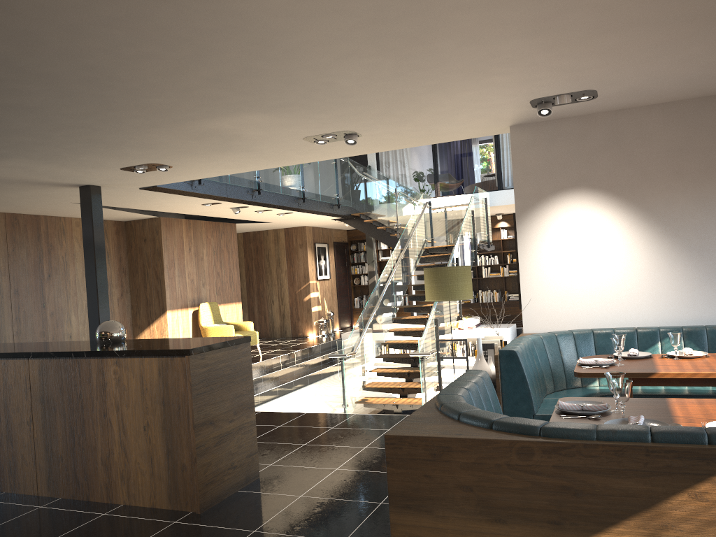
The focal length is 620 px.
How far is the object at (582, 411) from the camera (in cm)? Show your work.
Edge pixels: (554, 408), (610, 411)
Real span ≈ 28.2 cm
Apparent span = √((610 − 554)² + (411 − 408)²) = 56 px
Distance from the camera = focal length × real span / apparent span = 620 × 28.2 / 56 = 312.2 cm
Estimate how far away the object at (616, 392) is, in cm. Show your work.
Edge pixels: (622, 372), (622, 414)
Real span ≈ 20.7 cm
Apparent span = 414 − 372 = 42 px
Distance from the camera = focal length × real span / apparent span = 620 × 20.7 / 42 = 305.6 cm
